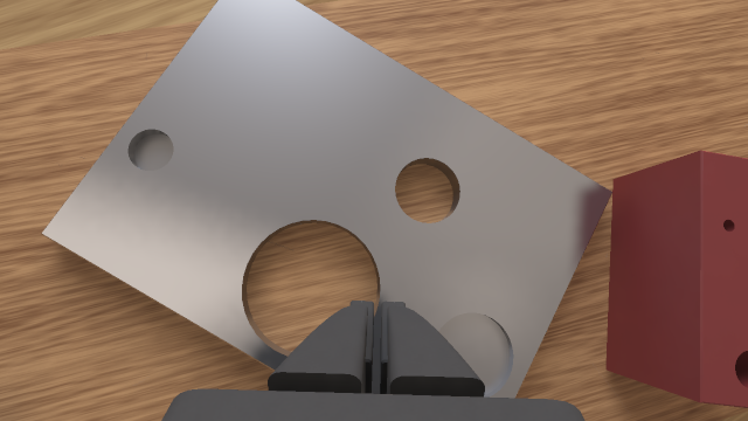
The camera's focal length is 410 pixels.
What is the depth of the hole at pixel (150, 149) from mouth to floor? 0.5 cm
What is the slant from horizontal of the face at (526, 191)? 0°
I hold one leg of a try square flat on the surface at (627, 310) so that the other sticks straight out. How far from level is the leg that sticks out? 0°
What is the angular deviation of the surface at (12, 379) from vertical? 90°
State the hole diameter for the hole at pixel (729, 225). 0.4 cm
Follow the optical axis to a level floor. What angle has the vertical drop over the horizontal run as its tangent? 79°
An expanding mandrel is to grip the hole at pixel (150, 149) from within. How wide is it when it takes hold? 1.6 cm
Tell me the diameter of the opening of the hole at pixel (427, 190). 2.7 cm
